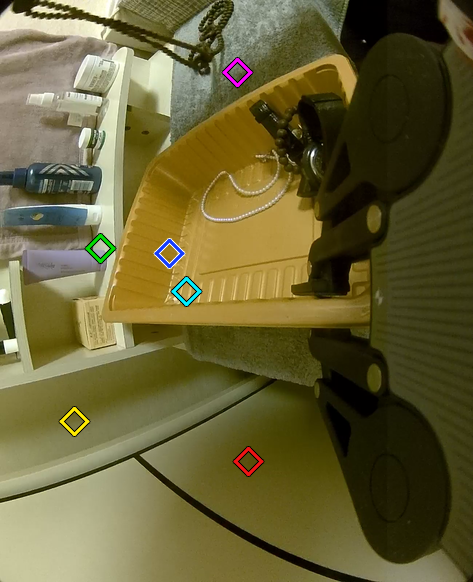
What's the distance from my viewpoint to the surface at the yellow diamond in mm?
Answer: About 326 millimeters.
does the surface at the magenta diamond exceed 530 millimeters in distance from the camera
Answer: No.
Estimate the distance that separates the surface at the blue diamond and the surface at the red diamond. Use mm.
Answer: About 301 millimeters.
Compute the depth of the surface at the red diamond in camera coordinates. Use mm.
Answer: About 335 millimeters.
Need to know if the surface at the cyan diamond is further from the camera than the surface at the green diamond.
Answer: No.
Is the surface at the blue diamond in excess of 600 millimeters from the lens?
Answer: No.
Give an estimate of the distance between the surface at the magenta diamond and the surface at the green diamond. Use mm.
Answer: About 295 millimeters.
